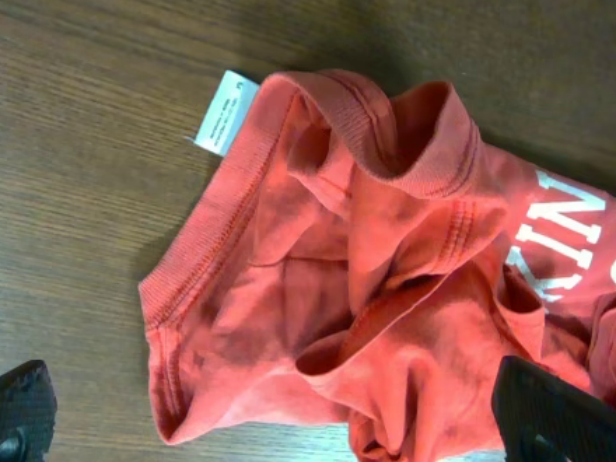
(1) To help someone find the ribbed collar, should I tell them to look left of the small white neck tag seen at (221, 111) in the image?
Solution: no
(2) With a horizontal ruler's zero at the left edge of the photo, which has the smaller reading, the small white neck tag seen at (221, 111) or the ribbed collar?
Solution: the small white neck tag
